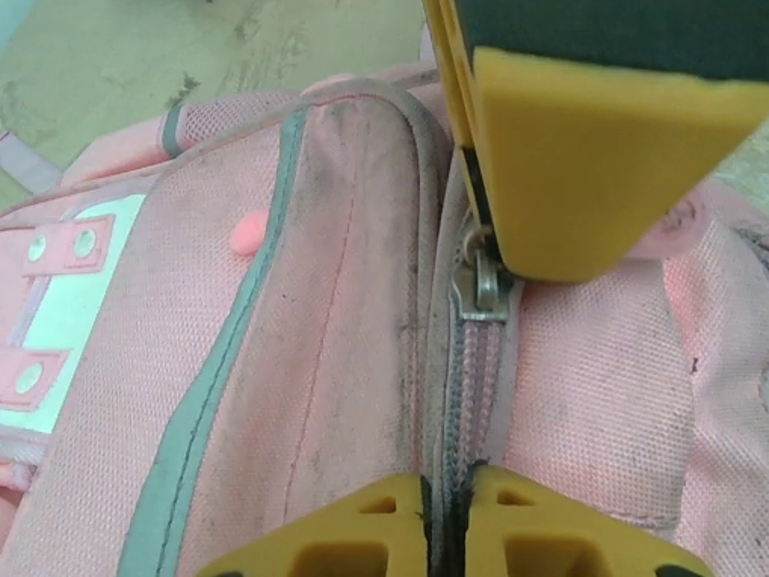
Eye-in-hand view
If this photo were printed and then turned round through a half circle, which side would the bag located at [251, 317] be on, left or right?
right
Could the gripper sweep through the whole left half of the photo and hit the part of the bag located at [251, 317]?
yes
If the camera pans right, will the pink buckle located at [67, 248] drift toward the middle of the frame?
no
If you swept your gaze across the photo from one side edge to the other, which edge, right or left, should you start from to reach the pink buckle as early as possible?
left
